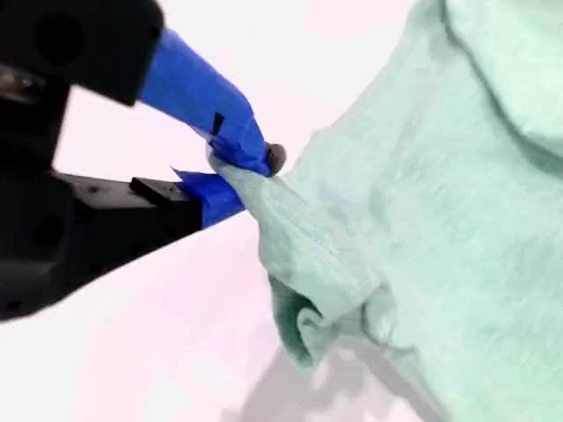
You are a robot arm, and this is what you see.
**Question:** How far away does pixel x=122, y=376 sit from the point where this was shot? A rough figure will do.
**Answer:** 23 centimetres

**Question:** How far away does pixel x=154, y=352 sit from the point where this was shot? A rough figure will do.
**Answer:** 22 centimetres

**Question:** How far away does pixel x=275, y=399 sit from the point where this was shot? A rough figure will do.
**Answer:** 16 centimetres

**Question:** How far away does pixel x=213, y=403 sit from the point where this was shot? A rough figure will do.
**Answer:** 18 centimetres

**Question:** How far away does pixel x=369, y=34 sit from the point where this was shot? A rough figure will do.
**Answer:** 20 centimetres

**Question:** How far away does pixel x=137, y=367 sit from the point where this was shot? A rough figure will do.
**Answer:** 23 centimetres

